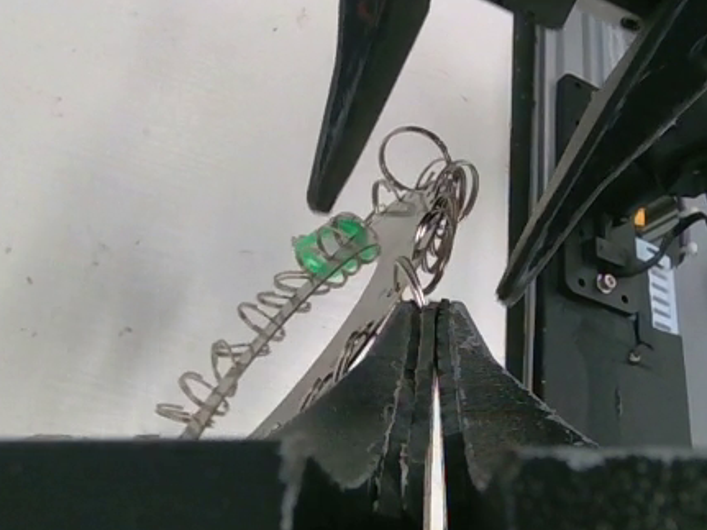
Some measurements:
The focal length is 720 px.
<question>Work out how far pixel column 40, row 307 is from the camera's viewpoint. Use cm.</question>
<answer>33.6 centimetres</answer>
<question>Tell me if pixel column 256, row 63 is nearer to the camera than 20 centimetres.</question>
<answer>no</answer>
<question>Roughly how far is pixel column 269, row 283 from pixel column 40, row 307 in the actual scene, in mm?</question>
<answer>107 millimetres</answer>
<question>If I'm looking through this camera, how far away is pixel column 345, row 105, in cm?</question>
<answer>16.6 centimetres</answer>
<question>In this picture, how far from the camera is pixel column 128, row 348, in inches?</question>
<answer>13.6 inches</answer>
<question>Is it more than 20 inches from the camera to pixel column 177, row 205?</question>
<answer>no</answer>
